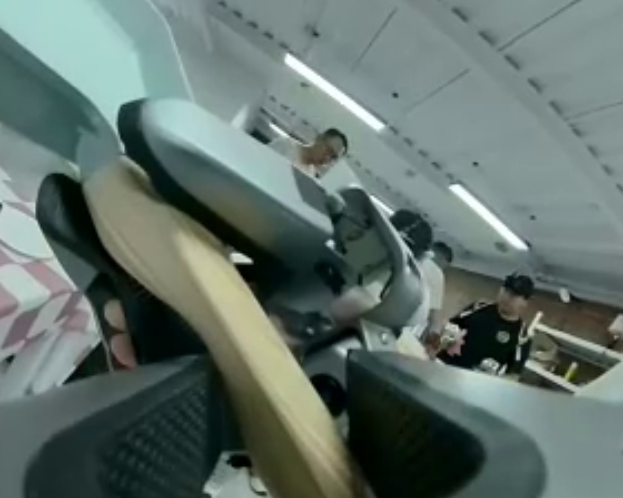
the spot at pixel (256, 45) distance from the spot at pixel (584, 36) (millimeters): 3307
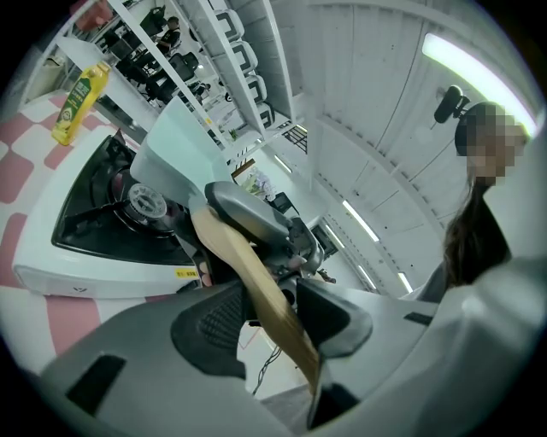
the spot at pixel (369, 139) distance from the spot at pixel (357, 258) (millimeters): 4012
